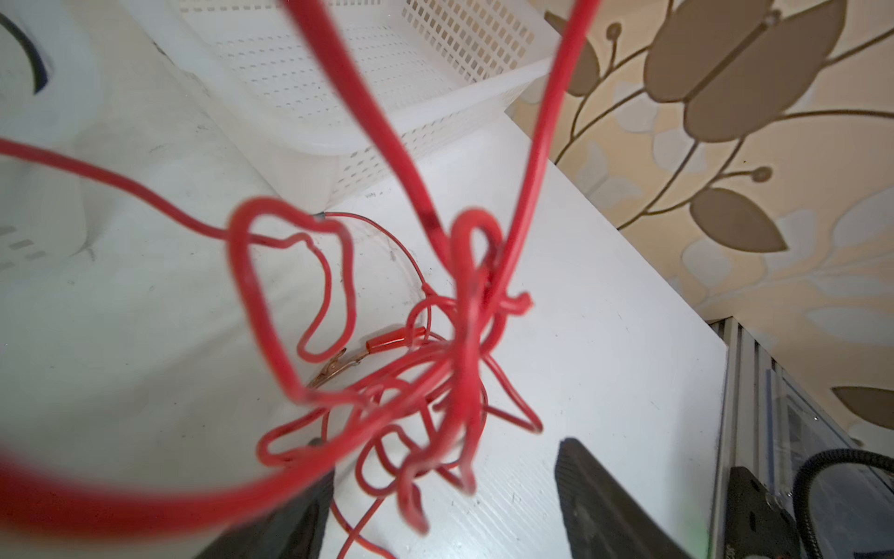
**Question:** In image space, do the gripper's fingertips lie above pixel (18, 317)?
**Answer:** no

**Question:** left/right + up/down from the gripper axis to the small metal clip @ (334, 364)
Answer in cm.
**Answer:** left: 7 centimeters, down: 5 centimeters

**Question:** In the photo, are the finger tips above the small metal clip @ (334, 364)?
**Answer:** no

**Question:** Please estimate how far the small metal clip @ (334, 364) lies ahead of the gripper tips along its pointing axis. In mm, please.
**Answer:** approximately 93 millimeters

